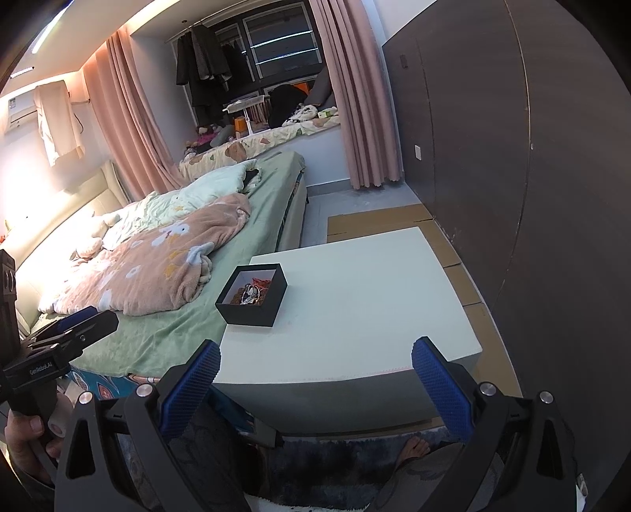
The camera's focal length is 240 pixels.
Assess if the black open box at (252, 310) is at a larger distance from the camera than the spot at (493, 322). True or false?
False
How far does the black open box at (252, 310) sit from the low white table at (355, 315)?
About 18.2 cm
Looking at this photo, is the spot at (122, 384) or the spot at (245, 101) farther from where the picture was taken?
The spot at (245, 101)
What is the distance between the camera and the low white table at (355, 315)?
About 41.8 cm
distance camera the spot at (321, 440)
About 60.2 cm
